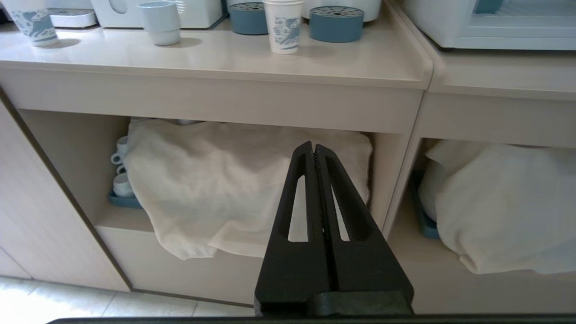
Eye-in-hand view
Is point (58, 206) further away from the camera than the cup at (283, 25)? Yes
